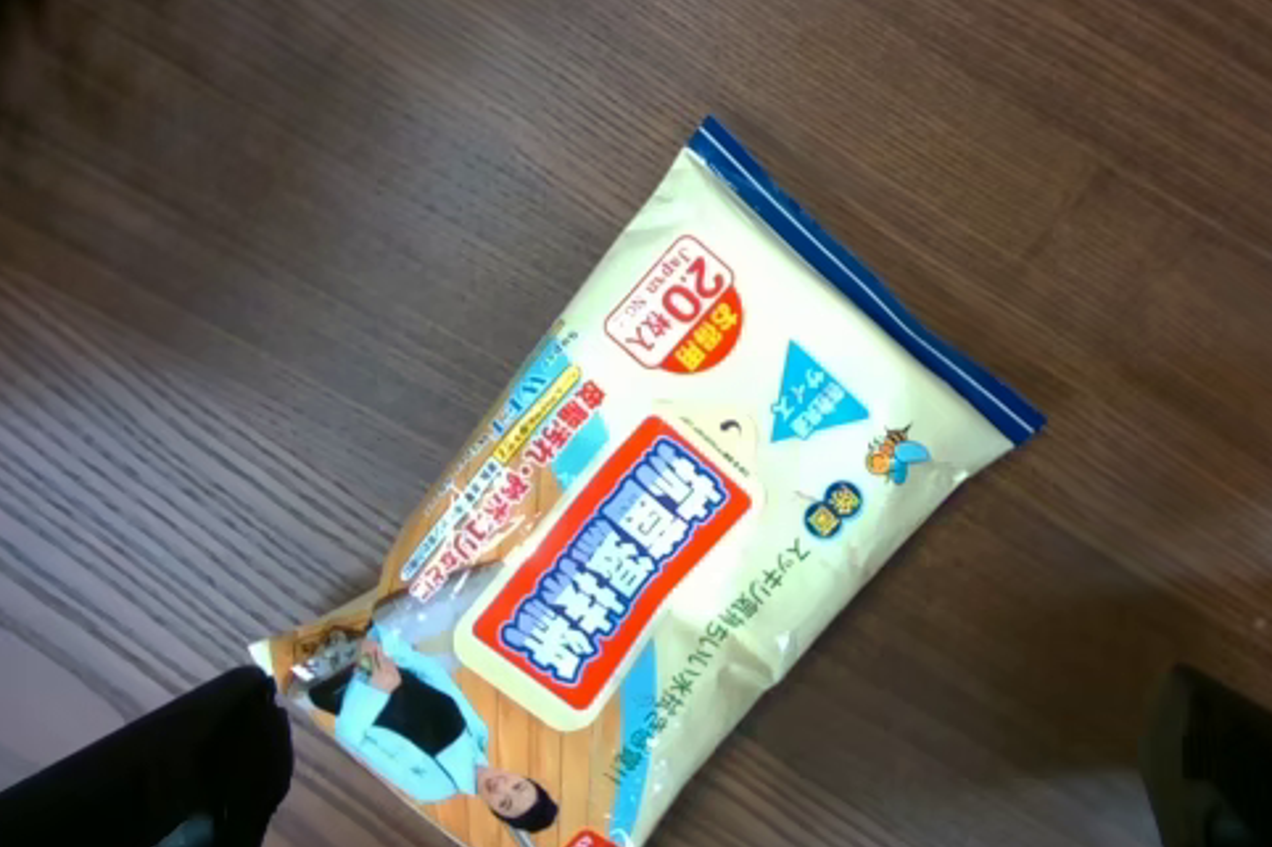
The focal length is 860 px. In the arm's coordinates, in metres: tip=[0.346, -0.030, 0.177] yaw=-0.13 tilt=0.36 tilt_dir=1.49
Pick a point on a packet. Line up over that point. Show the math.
Packet: at (734, 426)
Where the gripper would land: (724, 472)
Error right in the picture ≈ 0.003 m
Error up in the picture ≈ 0.014 m
Picture right, in the arm's axes = (cos(yaw), sin(yaw)) = (cos(-0.13), sin(-0.13)) = (0.992, -0.130)
Picture up, in the arm's axes = (-sin(yaw), cos(yaw)) = (0.130, 0.992)
Move = error right × picture right + error up × picture up = 0.003 × (0.992, -0.130) + 0.014 × (0.130, 0.992) = (0.005, 0.013) m
Goal = tip + move = (0.346, -0.030) + (0.005, 0.013) = (0.351, -0.017) m
Distance to move = √(0.005² + 0.013²) = 0.014 m
Lined up to begin with (within 0.02 m)? 0.014 < 0.02, so yes
